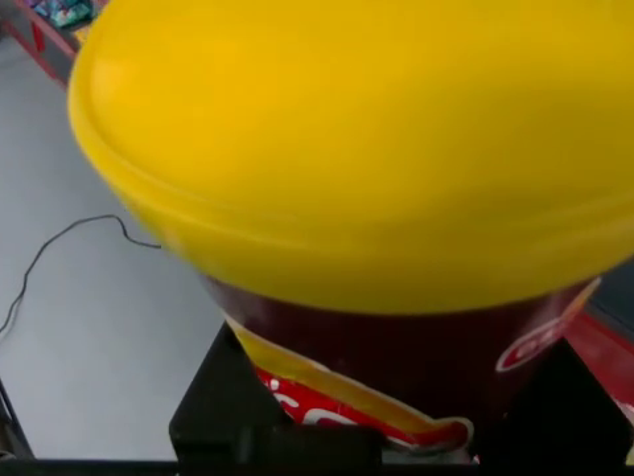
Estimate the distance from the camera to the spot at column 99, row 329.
Looks like 1.33 m.

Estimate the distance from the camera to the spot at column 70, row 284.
Looks like 1.43 m.

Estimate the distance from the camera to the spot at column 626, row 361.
Looks like 0.25 m.

